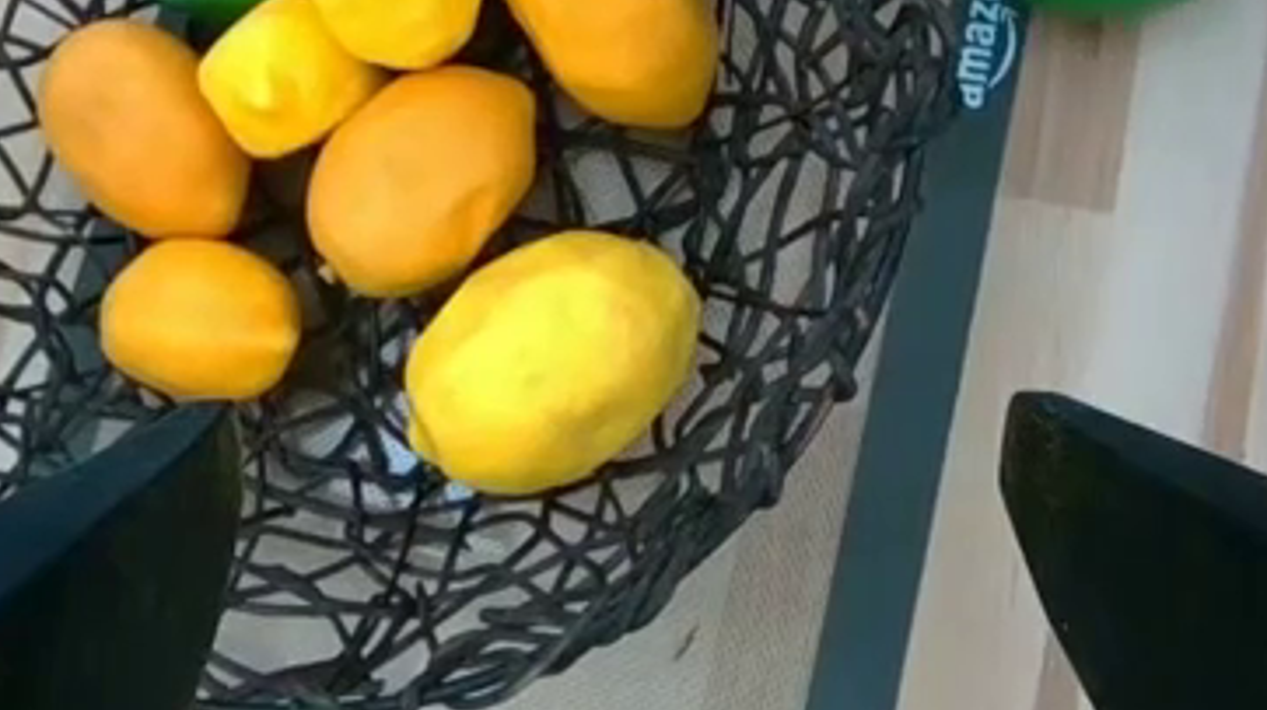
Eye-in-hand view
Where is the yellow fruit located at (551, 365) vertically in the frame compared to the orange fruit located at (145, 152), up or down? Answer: Down.
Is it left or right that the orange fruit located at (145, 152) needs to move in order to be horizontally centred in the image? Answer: Right.
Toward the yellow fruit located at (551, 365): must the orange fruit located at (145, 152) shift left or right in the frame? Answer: Right.
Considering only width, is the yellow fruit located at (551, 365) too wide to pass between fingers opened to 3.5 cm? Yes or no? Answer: Yes.
